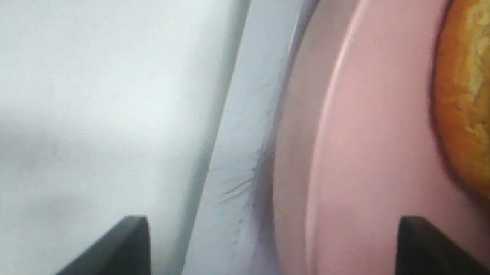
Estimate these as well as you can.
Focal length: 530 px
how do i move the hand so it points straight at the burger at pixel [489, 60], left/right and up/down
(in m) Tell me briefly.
Move the gripper 0.080 m right and 0.020 m up.
